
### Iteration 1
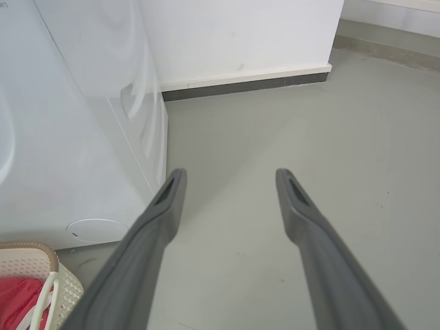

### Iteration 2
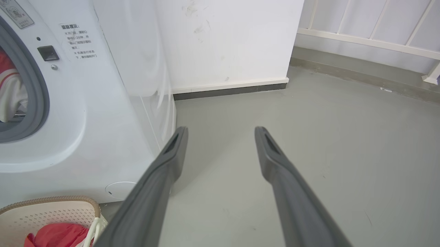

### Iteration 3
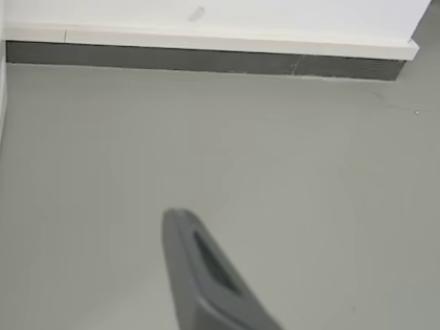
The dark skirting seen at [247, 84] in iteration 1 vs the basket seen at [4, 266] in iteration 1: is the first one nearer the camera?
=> Nope
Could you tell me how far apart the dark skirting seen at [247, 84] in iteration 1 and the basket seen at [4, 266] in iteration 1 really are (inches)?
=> About 34.6in.
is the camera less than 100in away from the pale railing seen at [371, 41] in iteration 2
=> Yep
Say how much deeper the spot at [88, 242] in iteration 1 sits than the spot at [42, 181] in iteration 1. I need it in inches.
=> 6.3in behind.
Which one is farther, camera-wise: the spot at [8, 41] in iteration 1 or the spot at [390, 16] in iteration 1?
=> It's the spot at [390, 16] in iteration 1.
